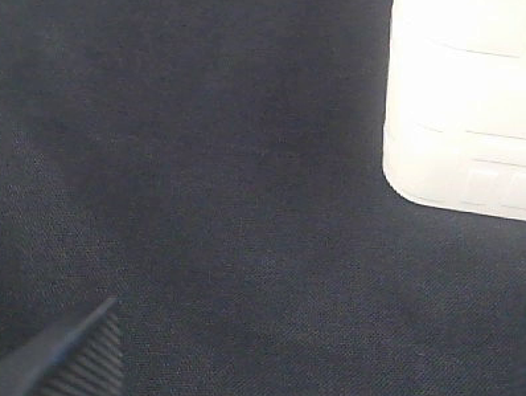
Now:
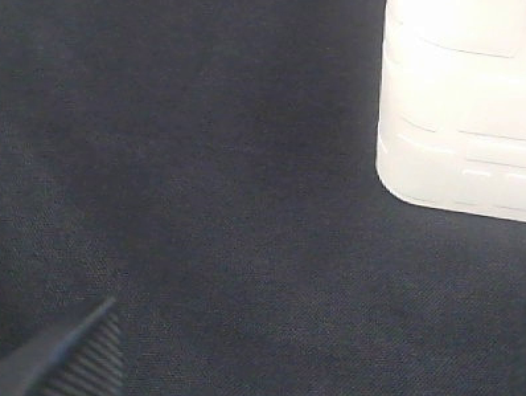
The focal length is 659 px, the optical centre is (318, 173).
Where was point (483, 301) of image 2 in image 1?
[490, 301]
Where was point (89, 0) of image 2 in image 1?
[96, 1]
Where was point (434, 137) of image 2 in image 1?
[441, 137]
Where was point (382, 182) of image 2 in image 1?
[389, 182]
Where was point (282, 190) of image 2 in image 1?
[289, 190]
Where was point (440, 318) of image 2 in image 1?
[448, 318]
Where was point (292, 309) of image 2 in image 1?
[300, 309]
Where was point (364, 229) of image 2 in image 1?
[371, 229]
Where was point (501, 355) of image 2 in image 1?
[509, 355]
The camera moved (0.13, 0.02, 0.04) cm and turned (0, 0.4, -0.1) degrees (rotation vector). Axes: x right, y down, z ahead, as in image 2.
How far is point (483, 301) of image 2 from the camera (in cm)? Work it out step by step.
Match in image 1: (490, 301)
Lens distortion: small
With the camera's turn undone = (490, 301) rotated by (0, -0.4, 0.1) degrees = (485, 301)
Disparity in x = 485 - 483 = 2 px, too small to triangulate
Depth ≈ 39.5 cm
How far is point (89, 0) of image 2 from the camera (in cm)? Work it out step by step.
Match in image 1: (96, 1)
Lens distortion: small
With the camera's turn undone = (96, 1) rotated by (0, -0.4, 0.1) degrees = (91, 0)
Disparity in x = 91 - 89 = 2 px, too small to triangulate
Depth ≈ 54.9 cm
